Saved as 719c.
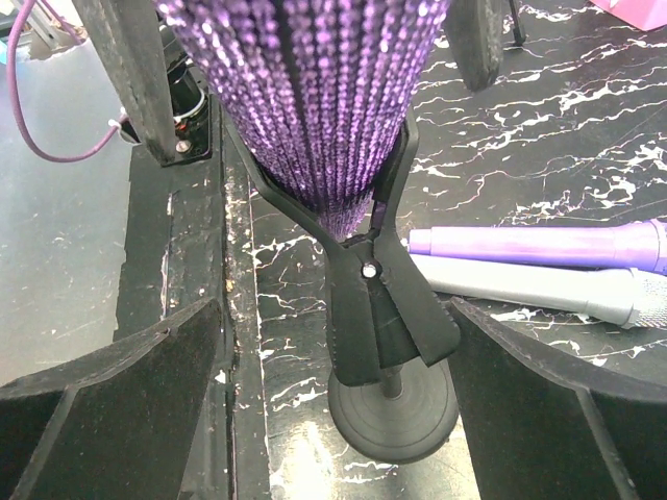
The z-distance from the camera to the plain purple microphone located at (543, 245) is 36 cm.
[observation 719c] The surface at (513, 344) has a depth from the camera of 10 cm.
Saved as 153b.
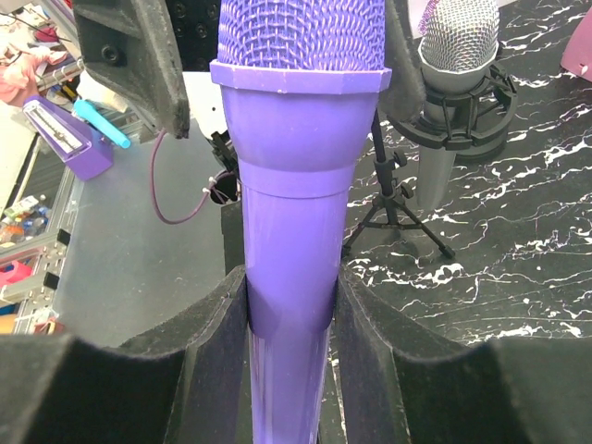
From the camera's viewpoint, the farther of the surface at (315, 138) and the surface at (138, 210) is the surface at (138, 210).
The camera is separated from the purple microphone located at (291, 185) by 10 cm.
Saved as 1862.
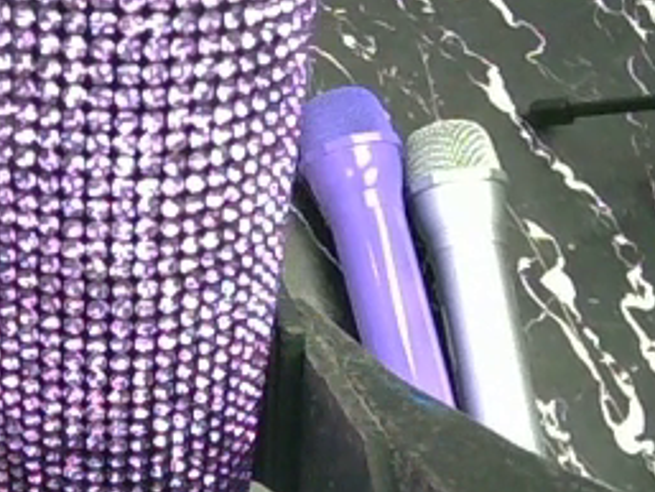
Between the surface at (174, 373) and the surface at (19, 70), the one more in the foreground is the surface at (19, 70).
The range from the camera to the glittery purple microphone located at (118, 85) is 9 cm.
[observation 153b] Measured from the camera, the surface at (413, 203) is 57 cm away.
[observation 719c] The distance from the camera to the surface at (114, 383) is 8 cm.
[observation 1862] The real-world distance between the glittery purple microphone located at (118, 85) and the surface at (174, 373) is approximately 3 cm.
